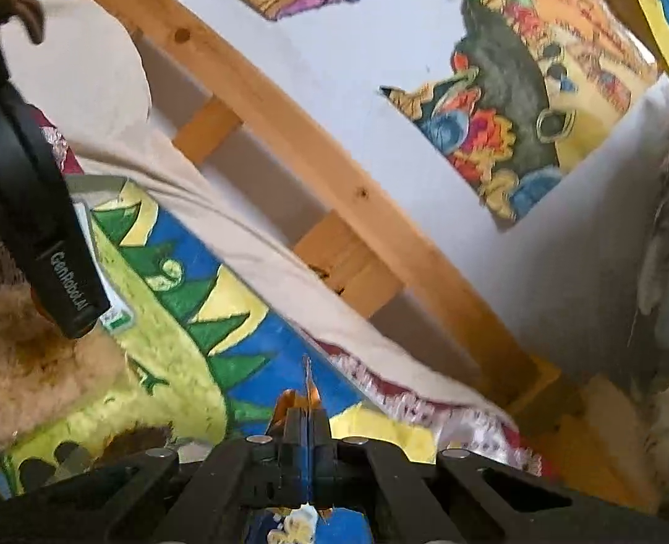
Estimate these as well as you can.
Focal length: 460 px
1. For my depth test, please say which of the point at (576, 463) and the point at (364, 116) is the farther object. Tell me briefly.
The point at (364, 116).
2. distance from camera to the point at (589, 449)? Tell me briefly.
Around 17.0 inches.
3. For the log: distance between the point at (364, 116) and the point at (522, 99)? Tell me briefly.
Best guess: 8.2 inches.
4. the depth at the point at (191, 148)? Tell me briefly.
I'd estimate 19.6 inches.
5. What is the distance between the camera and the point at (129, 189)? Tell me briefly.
14.6 inches from the camera.
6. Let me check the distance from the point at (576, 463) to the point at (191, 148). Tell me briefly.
Approximately 21.9 inches.
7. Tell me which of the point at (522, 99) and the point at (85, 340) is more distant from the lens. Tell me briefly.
The point at (522, 99) is the more distant one.
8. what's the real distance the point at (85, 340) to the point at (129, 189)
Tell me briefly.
Roughly 7.6 inches in a straight line.
